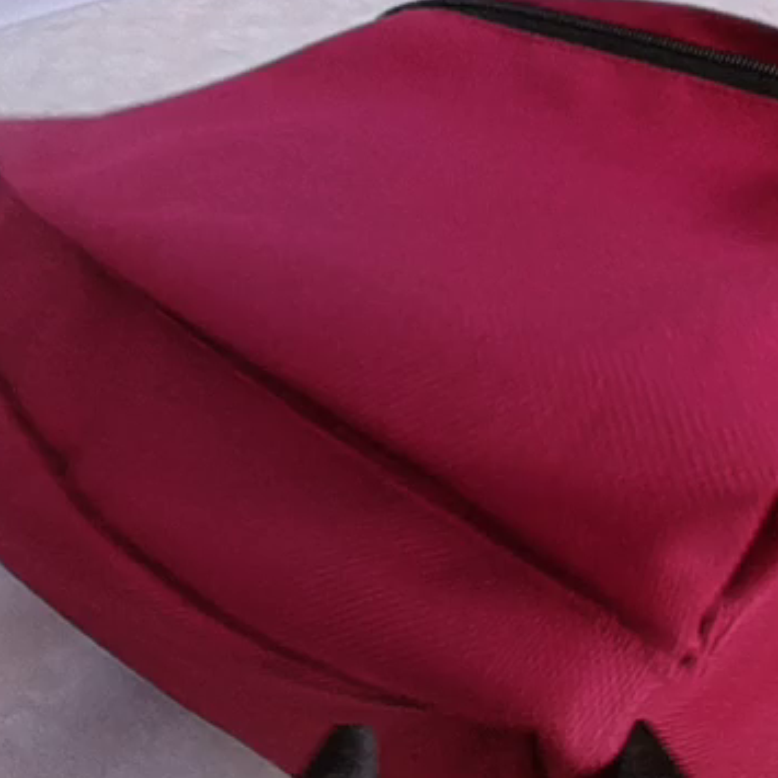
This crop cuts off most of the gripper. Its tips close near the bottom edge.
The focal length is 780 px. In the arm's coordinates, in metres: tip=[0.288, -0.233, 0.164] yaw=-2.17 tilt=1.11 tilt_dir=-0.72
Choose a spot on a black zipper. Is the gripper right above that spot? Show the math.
Black zipper: pixel (698, 53)
Where the gripper would land: (489, 755)
Gap right in the image ≈ 0.056 m
Gap up in the image ≈ 0.161 m
Image right, in the arm's axes = (cos(yaw), sin(yaw)) = (cos(-2.17), sin(-2.17)) = (-0.564, -0.826)
Image up, in the arm's axes = (-sin(yaw), cos(yaw)) = (0.826, -0.564)
Move = gap right × image right + gap up × image up = 0.056 × (-0.564, -0.826) + 0.161 × (0.826, -0.564) = (0.101, -0.137) m
Goal = tip + move = (0.288, -0.233) + (0.101, -0.137) = (0.389, -0.370) m
Distance to move = √(0.101² + (-0.137)²) = 0.170 m
Lined up (within 0.02 m)? 0.170 ≥ 0.02, so no
